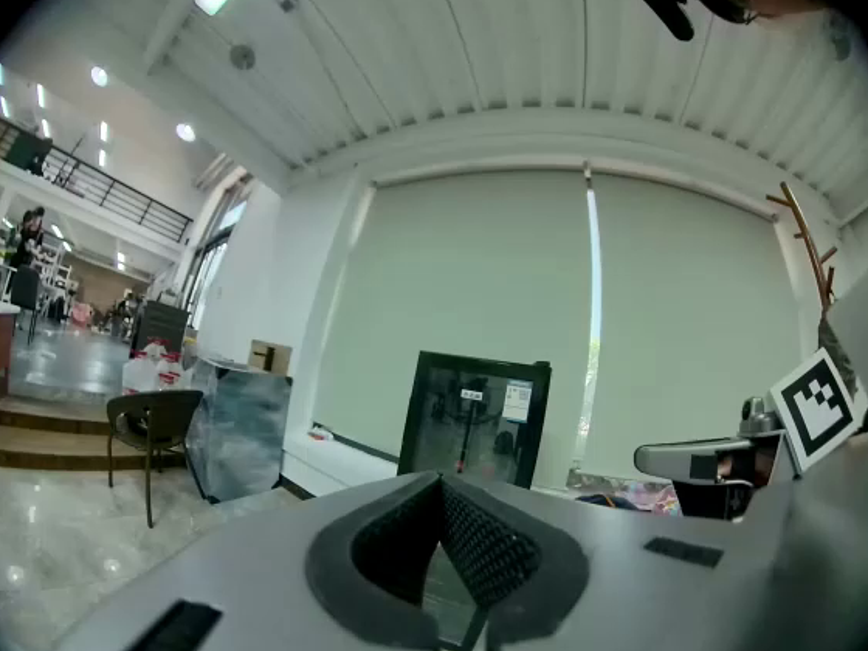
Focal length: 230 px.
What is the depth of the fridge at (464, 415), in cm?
64.2
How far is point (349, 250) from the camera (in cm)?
174.9
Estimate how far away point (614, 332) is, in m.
1.07
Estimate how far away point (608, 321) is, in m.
1.09
